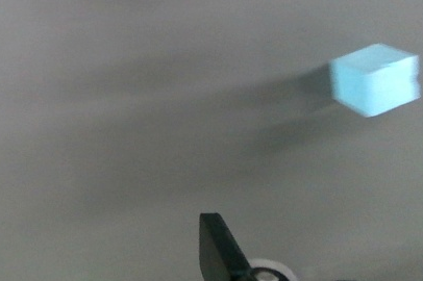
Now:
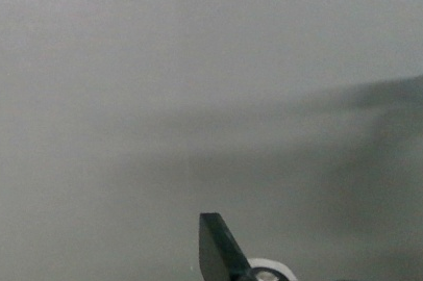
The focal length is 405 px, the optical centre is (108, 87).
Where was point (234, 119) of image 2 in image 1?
[113, 123]
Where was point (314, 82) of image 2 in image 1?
[203, 76]
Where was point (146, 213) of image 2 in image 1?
[19, 232]
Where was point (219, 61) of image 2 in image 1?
[90, 59]
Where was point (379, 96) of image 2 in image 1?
[273, 85]
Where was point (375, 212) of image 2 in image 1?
[263, 200]
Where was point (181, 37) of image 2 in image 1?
[39, 32]
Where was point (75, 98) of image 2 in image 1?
out of view
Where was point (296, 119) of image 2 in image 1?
[183, 117]
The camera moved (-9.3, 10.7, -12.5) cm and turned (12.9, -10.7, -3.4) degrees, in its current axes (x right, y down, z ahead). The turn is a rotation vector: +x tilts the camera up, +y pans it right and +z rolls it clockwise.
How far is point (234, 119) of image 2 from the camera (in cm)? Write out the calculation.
In image 1: (113, 123)
Lens distortion: small
Corrected for the turn = (113, 123) rotated by (-12.9, 10.7, 3.4) degrees = (187, 223)
Disparity in y = 223 - 119 = 104 px
Pixels from centre = 223 - 87 = 136 px
Depth = (focal length * move down - pixels from centre * move ahead) / disparity = (405 * 10.7 - 136 * (-12.5)) / 104 = (4333.5 - (-1700)) / 104 = 6033.5 / 104 = 58.0 cm
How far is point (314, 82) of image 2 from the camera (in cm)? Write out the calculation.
In image 1: (203, 76)
Lens distortion: small
Corrected for the turn = (203, 76) rotated by (-12.9, 10.7, 3.4) degrees = (289, 179)
Disparity in y = 179 - 82 = 97 px
Pixels from centre = 179 - 87 = 92 px
Depth = (focal length * move down - pixels from centre * move ahead) / disparity = (405 * 10.7 - 92 * (-12.5)) / 97 = (4333.5 - (-1150)) / 97 = 5483.5 / 97 = 56.5 cm
